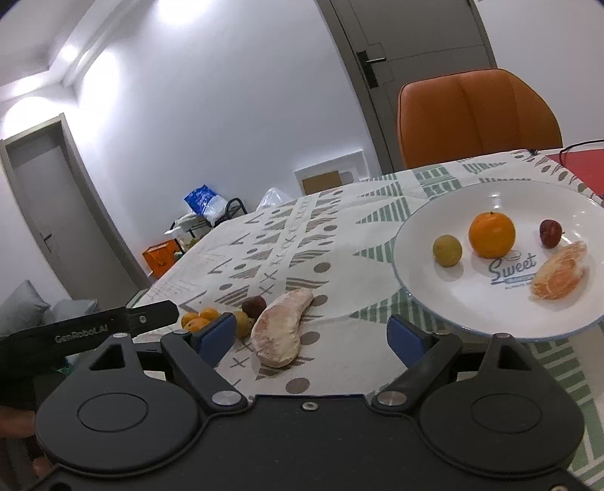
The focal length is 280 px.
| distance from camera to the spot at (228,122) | 1.689 m |
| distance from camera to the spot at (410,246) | 0.228 m |
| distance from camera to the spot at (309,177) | 1.734 m |
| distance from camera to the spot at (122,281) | 2.341 m |
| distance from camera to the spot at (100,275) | 2.101 m |
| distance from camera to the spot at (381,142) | 1.550 m |
